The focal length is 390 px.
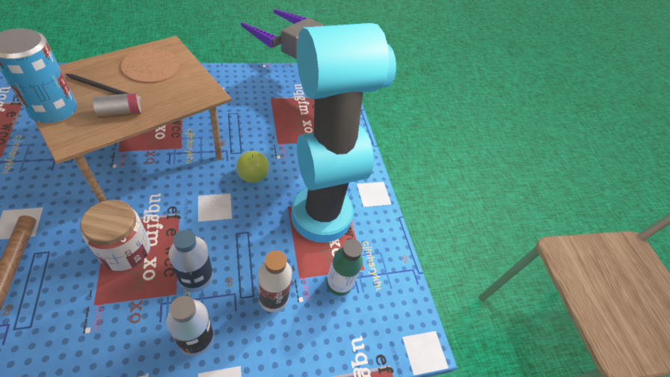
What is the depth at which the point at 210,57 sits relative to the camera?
230.6 cm

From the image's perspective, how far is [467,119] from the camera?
231.5 cm

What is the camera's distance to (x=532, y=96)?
2.56 meters

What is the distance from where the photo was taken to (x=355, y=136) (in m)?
0.57

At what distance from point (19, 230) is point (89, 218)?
0.15m

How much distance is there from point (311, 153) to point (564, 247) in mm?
1070

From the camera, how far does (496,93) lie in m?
2.52

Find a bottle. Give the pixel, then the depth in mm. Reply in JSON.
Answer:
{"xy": [274, 282], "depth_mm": 551}

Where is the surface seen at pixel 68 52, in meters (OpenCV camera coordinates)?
(-1.479, -0.753, 2.150)

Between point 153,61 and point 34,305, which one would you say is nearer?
point 34,305

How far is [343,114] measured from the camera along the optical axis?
534 millimetres

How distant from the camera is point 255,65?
1.01 m

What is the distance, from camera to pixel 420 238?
5.738ft

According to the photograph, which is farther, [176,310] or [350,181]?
[350,181]

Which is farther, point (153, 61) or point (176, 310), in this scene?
point (153, 61)

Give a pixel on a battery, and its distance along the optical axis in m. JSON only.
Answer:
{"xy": [117, 105], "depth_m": 0.598}

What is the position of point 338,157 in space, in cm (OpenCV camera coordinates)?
(0.5, -4.6, 57.5)

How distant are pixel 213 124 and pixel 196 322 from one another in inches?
14.60

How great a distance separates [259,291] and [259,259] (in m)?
0.10
